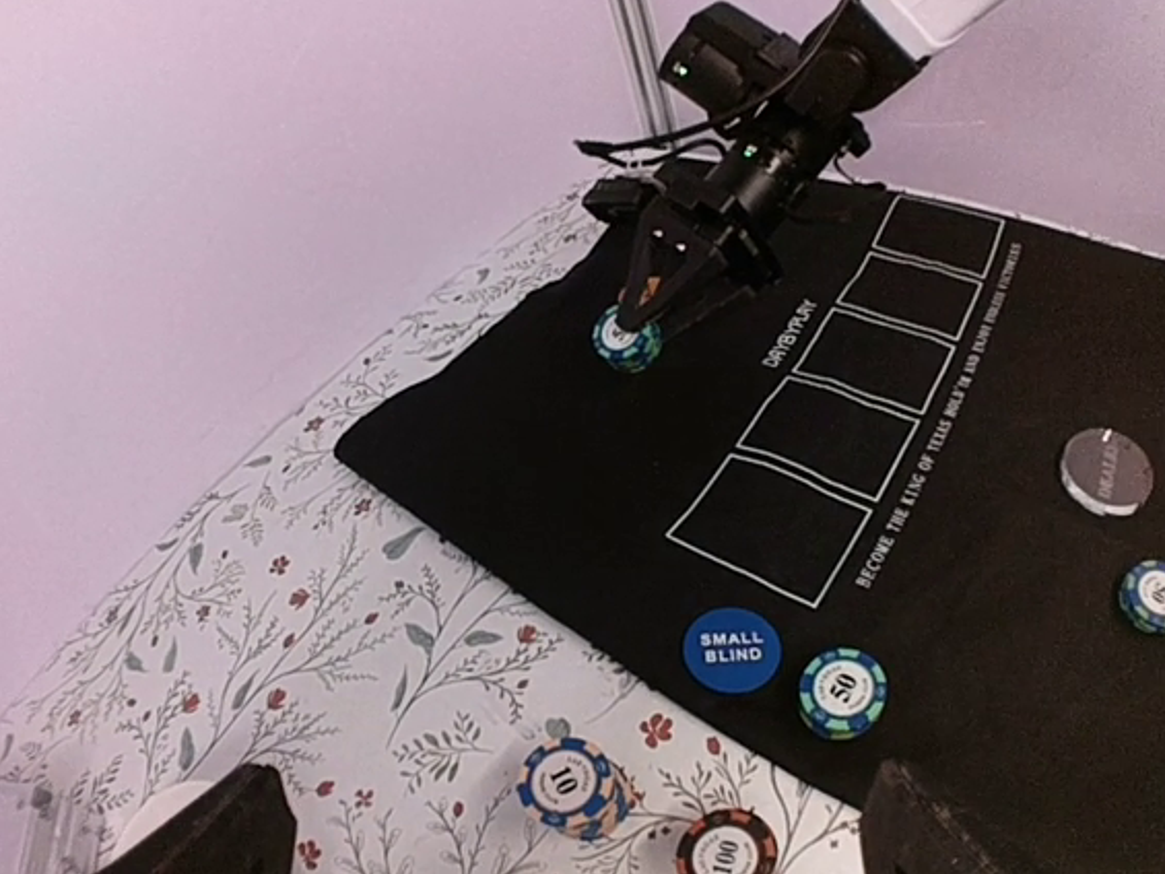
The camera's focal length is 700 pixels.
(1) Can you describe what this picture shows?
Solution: A black robot arm reaches toward a poker chip on a black Texas Hold'em mat, which lies on a floral-patterned surface with more chips around it.
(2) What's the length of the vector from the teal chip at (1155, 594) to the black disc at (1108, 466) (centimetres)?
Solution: 9.2 cm
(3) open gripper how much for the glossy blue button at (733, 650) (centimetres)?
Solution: 4.9 cm
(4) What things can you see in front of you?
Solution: I can see a robot arm, a black poker mat, several poker chips, a blue small blind button, a clear dealer button and a floral-patterned covering.
